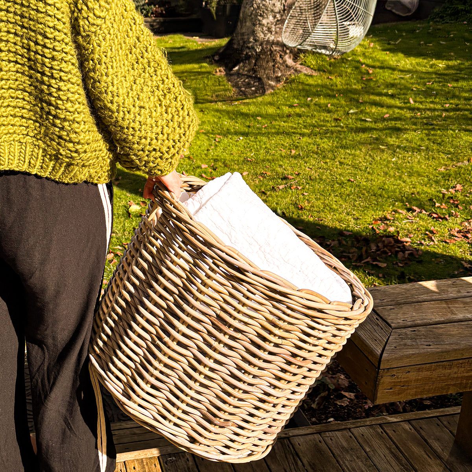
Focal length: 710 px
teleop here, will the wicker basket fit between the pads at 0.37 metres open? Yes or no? No
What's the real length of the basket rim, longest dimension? 0.49 metres
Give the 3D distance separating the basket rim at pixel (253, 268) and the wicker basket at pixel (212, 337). 0.17 metres
